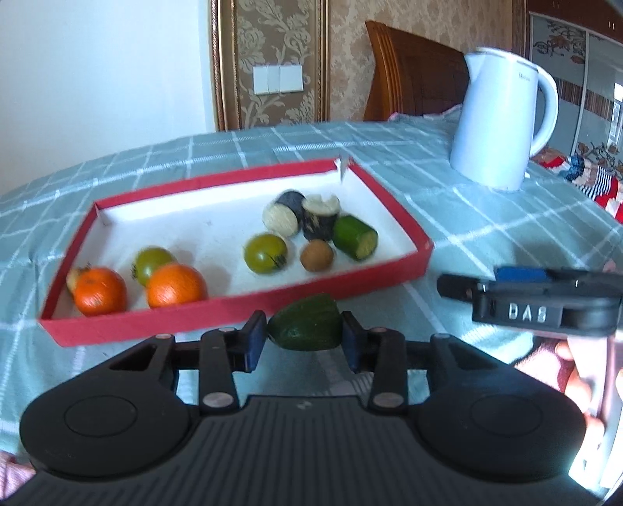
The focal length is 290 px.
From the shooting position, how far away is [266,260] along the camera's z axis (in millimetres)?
215

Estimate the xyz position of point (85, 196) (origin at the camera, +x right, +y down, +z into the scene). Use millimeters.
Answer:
(-351, -80, 365)

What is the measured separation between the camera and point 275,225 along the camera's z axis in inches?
10.54

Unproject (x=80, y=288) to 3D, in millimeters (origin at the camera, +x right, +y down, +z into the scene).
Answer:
(-165, 31, 168)

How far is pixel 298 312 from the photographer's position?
137 millimetres

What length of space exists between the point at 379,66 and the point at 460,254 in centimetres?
97.2

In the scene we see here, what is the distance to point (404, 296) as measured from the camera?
217mm

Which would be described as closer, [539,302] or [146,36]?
[539,302]

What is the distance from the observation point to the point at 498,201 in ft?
1.170

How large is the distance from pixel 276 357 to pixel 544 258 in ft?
1.033

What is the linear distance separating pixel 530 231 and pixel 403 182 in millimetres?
196

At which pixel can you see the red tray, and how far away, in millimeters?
[233, 307], 177 millimeters

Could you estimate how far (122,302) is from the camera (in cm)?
18.3

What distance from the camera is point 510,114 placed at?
33.3cm

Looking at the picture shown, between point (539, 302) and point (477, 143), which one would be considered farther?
point (477, 143)

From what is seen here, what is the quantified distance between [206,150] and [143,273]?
0.356 metres

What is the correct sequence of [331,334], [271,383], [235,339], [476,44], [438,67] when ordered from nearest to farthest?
1. [235,339]
2. [331,334]
3. [271,383]
4. [438,67]
5. [476,44]

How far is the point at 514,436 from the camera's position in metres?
0.038
